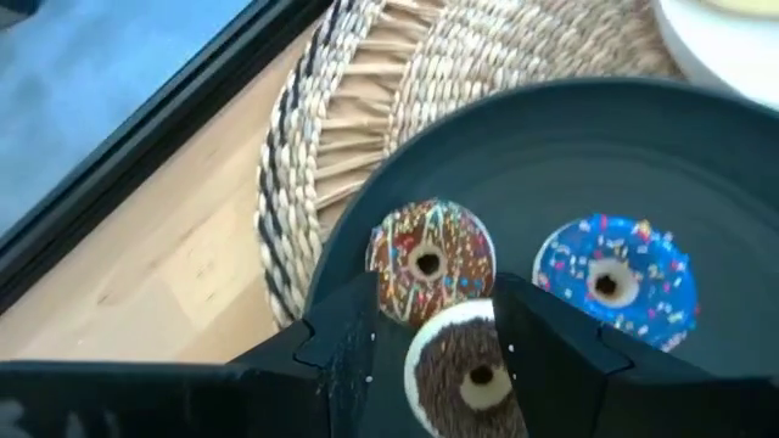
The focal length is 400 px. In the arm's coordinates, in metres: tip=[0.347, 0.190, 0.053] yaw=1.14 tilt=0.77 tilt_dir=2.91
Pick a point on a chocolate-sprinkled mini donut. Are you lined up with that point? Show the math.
Chocolate-sprinkled mini donut: pixel (429, 258)
Where the gripper would land if lowered vertically: (439, 311)
Gap right in the picture: about -0.004 m
Gap up in the picture: about 0.020 m
Picture right, in the arm's axes = (cos(yaw), sin(yaw)) = (cos(1.14), sin(1.14)) = (0.418, 0.909)
Picture up, in the arm's axes = (-sin(yaw), cos(yaw)) = (-0.909, 0.418)
Move = gap right * picture right + gap up * picture up = -0.004 * (0.418, 0.909) + 0.020 * (-0.909, 0.418) = (-0.020, 0.005) m
New position = tip + move = (0.347, 0.190) + (-0.020, 0.005) = (0.327, 0.195) m
Length of the move = sqrt((-0.020)^2 + 0.005^2) = 0.021 m
Lined up (within 0.02 m)? 0.021 >= 0.02, so no
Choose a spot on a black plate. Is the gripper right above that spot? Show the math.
Black plate: pixel (730, 158)
Where the gripper would land if lowered vertically: (439, 311)
Gap right in the picture: about 0.105 m
Gap up in the picture: about 0.049 m
Picture right, in the arm's axes = (cos(yaw), sin(yaw)) = (cos(1.14), sin(1.14)) = (0.418, 0.909)
Picture up, in the arm's axes = (-sin(yaw), cos(yaw)) = (-0.909, 0.418)
Move = gap right * picture right + gap up * picture up = 0.105 * (0.418, 0.909) + 0.049 * (-0.909, 0.418) = (-0.001, 0.116) m
New position = tip + move = (0.347, 0.190) + (-0.001, 0.116) = (0.346, 0.306) m
Length of the move = sqrt((-0.001)^2 + 0.116^2) = 0.116 m
Lined up (within 0.02 m)? 0.116 >= 0.02, so no
